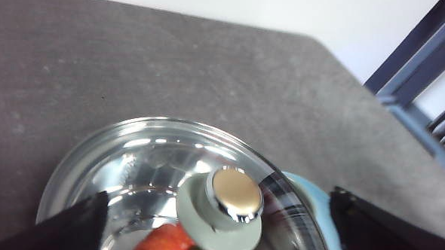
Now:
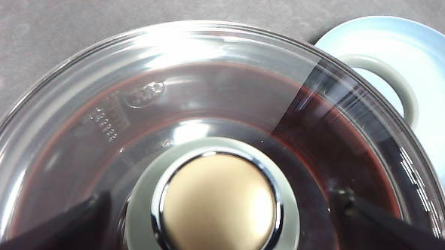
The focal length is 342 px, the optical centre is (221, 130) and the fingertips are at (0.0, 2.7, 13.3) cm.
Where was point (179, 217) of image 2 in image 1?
[221, 188]
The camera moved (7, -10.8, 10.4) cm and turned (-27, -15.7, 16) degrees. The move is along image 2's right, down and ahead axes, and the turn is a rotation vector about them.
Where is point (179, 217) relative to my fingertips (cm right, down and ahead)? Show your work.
Same point in image 1: (221, 188)
Lens distortion: small
Without the rotation = (221, 188) rotated by (27, 15.7, -16) degrees = (313, 6)
Shift in y = 6 - 217 = -211 px
Pixels from centre = 6 - 130 = -124 px
Depth = (focal length * move down - pixels from centre * move ahead) / shift = (342 * (-10.8) - (-124) * 10.4) / (-211) = (-3693.6 - (-1289.6)) / (-211) = -2404 / (-211) = 11.4 cm
Right of the camera = (x - centre x) * depth / focal length = (179 - 221) * 11.4 / 342 = -1.4 cm
Down from the camera = (y - centre y) * depth / focal length = (217 - 130) * 11.4 / 342 = 2.9 cm
From the fingertips = (right, down, depth) - fingertips = (-1.4, 2.9, 11.4) - (0.0, 2.7, 13.3) = (-1.4, 0.2, -1.9) cm
Between the fingers? yes
